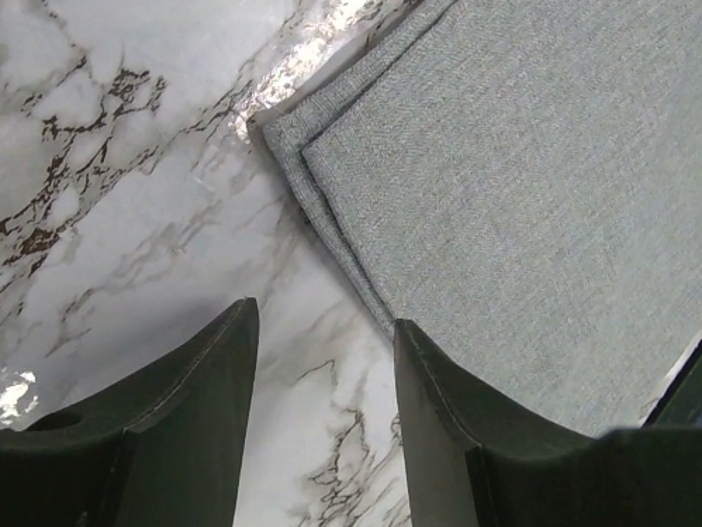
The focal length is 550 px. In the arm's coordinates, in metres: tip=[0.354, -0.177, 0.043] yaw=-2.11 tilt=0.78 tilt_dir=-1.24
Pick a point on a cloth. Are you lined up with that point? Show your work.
Cloth: at (547, 174)
Going straight down, the gripper lands at: (282, 302)
Offset right in the picture ≈ 0.118 m
Offset up in the picture ≈ 0.030 m
Picture right, in the arm's axes = (cos(yaw), sin(yaw)) = (cos(-2.11), sin(-2.11)) = (-0.513, -0.858)
Picture up, in the arm's axes = (-sin(yaw), cos(yaw)) = (0.858, -0.513)
Move = offset right * picture right + offset up * picture up = 0.118 * (-0.513, -0.858) + 0.030 * (0.858, -0.513) = (-0.035, -0.117) m
Target = tip + move = (0.354, -0.177) + (-0.035, -0.117) = (0.319, -0.294) m
Length of the move = sqrt((-0.035)^2 + (-0.117)^2) = 0.122 m
Lined up (within 0.02 m)? 0.122 >= 0.02, so no
